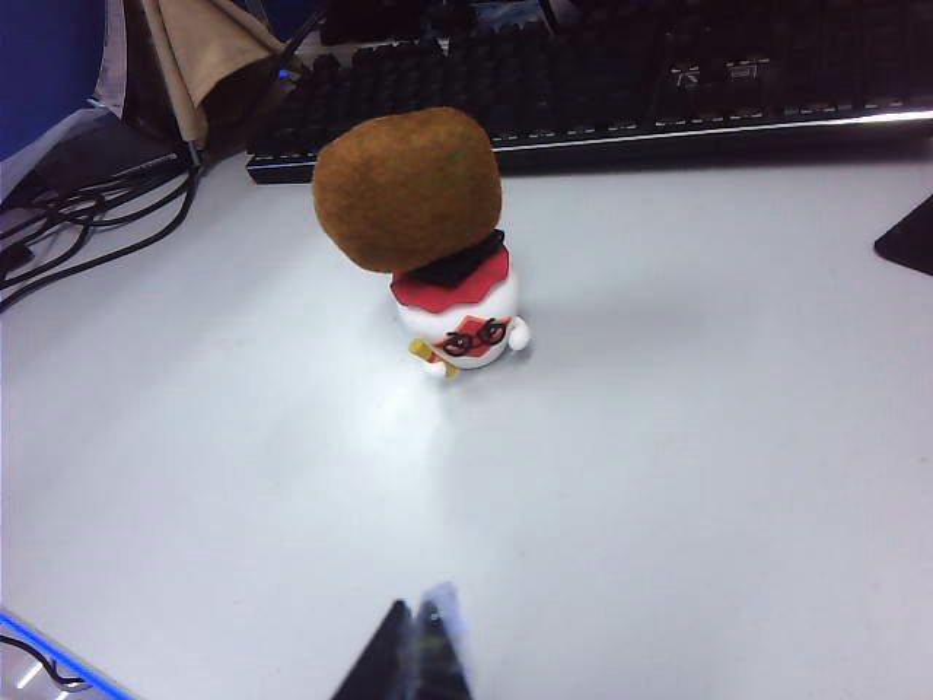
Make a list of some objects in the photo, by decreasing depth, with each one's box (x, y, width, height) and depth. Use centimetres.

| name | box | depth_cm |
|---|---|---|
| black cable | [0, 166, 200, 148] | 51.8 |
| beige fabric bag | [141, 0, 143, 147] | 48.4 |
| black keyboard | [248, 0, 685, 184] | 39.6 |
| white red toy figurine | [313, 108, 218, 268] | 23.6 |

